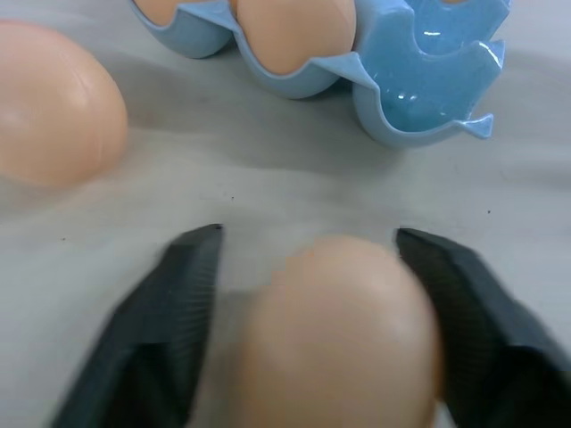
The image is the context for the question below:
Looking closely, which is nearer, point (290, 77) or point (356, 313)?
point (356, 313)

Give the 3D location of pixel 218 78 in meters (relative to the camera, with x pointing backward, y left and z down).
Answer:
(-0.140, 0.027, -0.055)

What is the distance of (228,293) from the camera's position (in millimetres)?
94

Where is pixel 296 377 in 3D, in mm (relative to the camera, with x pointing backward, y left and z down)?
(-64, -2, 30)

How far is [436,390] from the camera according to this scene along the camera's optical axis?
68mm

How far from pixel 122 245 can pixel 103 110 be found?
0.04 m

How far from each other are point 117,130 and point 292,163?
5.5 cm

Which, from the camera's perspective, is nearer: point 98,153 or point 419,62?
point 98,153

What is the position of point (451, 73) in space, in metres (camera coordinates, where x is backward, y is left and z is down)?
(-0.127, -0.061, -0.052)

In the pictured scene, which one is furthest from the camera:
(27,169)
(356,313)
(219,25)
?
(219,25)

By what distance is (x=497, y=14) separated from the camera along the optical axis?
0.14 metres

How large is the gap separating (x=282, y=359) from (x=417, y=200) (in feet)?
0.26

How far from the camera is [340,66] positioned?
110mm

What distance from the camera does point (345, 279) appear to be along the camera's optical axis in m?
0.07

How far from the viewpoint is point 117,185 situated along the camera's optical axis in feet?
0.36

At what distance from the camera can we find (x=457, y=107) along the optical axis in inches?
4.92

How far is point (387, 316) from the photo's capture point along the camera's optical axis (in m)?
0.07

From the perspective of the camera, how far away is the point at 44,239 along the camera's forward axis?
97mm

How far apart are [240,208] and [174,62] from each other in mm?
74

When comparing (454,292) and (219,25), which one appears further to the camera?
(219,25)

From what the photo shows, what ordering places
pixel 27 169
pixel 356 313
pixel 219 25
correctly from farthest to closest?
pixel 219 25 > pixel 27 169 > pixel 356 313

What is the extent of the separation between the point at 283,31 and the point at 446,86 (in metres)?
0.06
